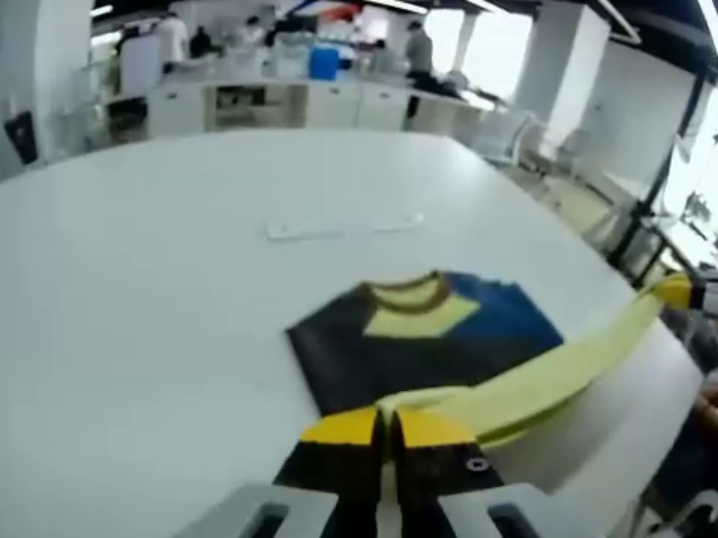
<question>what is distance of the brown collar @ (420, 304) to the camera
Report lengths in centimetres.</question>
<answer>approximately 41.6 cm</answer>
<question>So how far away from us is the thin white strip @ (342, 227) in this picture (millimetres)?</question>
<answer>approximately 540 mm</answer>
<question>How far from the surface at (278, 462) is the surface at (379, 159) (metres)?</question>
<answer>approximately 0.755 m</answer>
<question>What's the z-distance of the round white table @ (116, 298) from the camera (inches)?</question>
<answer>approximately 13.5 in</answer>
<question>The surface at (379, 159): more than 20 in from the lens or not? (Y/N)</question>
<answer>Y</answer>
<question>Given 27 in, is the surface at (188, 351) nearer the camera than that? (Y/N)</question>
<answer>Y</answer>
